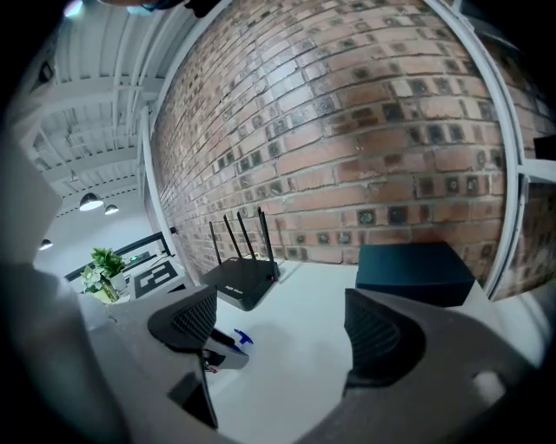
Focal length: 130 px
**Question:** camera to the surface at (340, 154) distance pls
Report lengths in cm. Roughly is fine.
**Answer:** 29cm.

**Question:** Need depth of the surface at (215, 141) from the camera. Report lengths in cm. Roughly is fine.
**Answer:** 52cm.

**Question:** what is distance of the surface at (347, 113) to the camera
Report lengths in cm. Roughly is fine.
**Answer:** 24cm.

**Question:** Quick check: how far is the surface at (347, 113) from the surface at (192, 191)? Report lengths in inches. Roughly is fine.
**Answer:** 37in.

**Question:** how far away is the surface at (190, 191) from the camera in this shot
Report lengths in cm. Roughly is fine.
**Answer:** 80cm.

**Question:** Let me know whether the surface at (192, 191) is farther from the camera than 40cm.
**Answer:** Yes.

